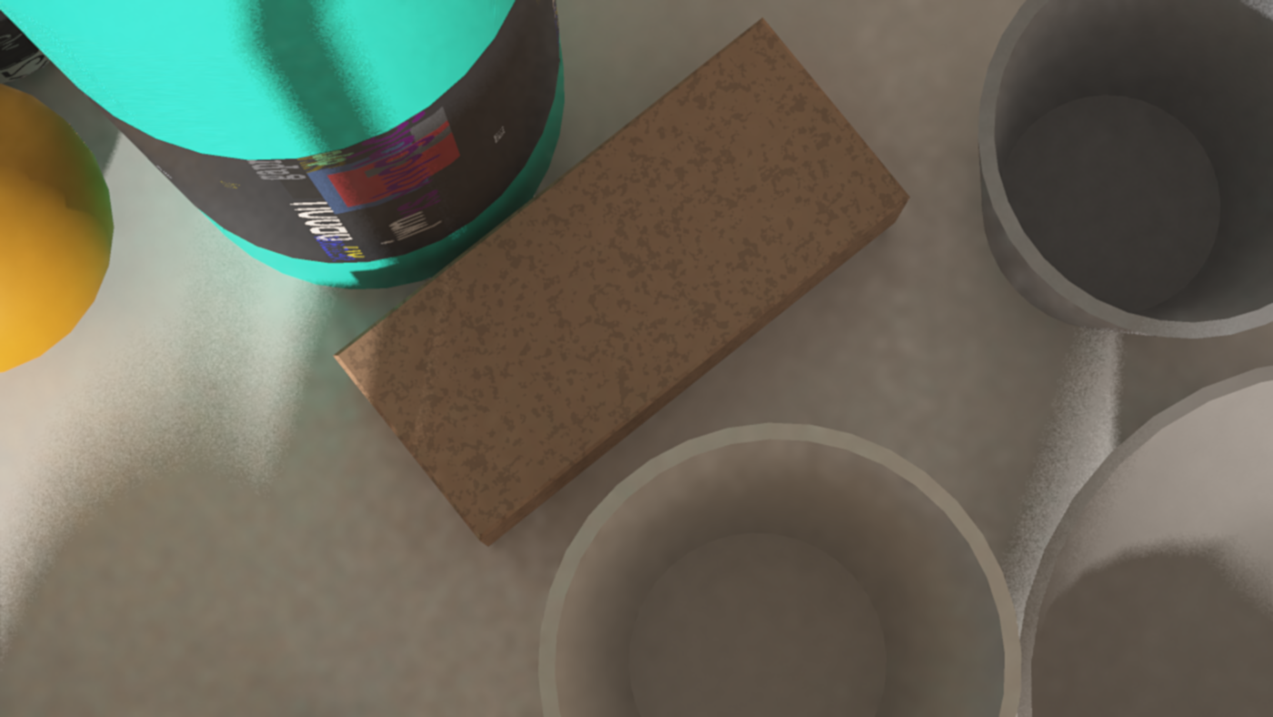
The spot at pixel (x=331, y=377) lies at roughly 58.2cm from the camera.
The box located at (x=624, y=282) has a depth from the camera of 54.9cm.
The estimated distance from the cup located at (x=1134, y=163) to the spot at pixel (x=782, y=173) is 8.4cm.
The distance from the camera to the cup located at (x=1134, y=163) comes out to 58.3cm.
